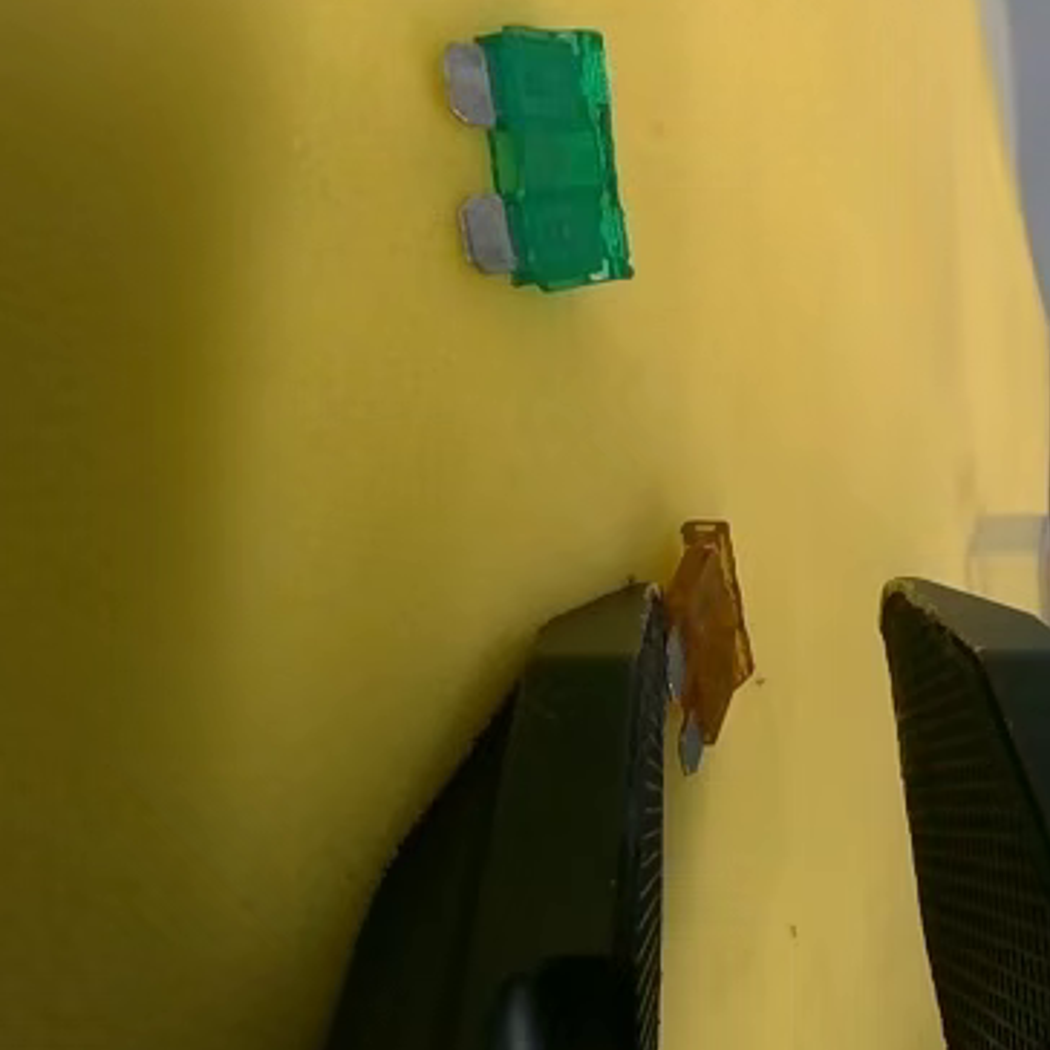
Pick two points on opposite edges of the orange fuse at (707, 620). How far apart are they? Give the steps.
Actual size ≈ 2.1 cm
Edge pixels: (698, 520), (719, 735)
Size in the image = √((719 - 698)² + (735 - 520)²) = 216 px
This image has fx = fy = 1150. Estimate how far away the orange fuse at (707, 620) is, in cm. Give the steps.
Distance from the camera = focal length × actual size / size in the image = 1150 × 2.1 / 216 = 11.2 cm
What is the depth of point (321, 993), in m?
0.068
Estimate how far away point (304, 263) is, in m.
0.073
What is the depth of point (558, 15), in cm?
10.2
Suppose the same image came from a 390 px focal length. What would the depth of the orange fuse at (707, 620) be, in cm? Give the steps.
Distance from the camera = focal length × actual size / size in the image = 390 × 2.1 / 216 = 3.8 cm
